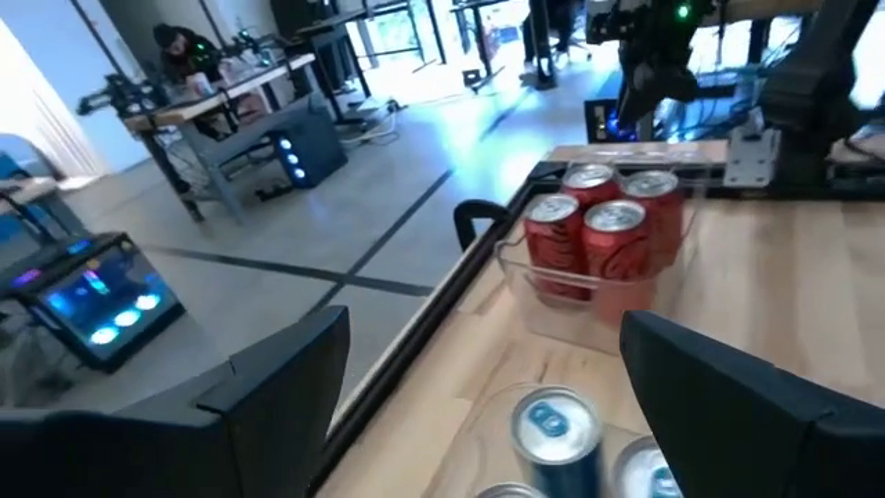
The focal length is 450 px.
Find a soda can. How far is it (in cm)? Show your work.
Location: (555, 421)
Opposite edges: (513, 442), (600, 442)
Size in pixels = 600 − 513 = 87 px
True size ≈ 4.7 cm
Distance = focal length × true size / size in pixels = 450 × 4.7 / 87 = 24.3 cm
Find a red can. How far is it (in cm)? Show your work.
Location: (650, 187)
Opposite edges: (645, 172), (677, 252)
Size in pixels = √((677 − 645)² + (252 − 172)²) = 86 px
True size ≈ 9.2 cm
Distance = focal length × true size / size in pixels = 450 × 9.2 / 86 = 48.1 cm
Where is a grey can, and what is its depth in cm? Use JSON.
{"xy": [638, 468], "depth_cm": 23.0}
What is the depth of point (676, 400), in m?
0.09
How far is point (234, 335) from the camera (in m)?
2.19
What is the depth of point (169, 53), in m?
2.95
